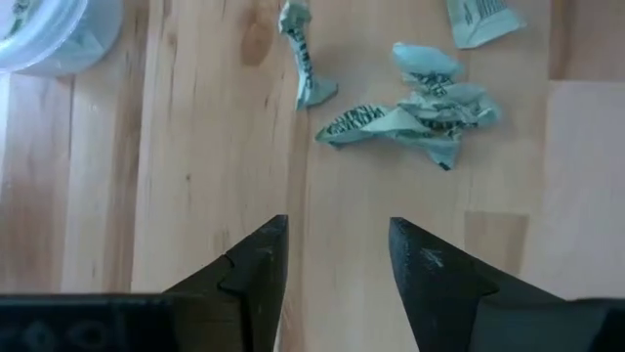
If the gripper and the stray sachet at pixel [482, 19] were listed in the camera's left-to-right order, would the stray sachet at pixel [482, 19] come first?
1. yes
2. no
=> 2. no
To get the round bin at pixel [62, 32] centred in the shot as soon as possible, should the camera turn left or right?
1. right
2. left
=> 2. left
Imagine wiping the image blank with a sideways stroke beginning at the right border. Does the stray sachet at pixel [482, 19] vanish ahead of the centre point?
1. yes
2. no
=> 1. yes
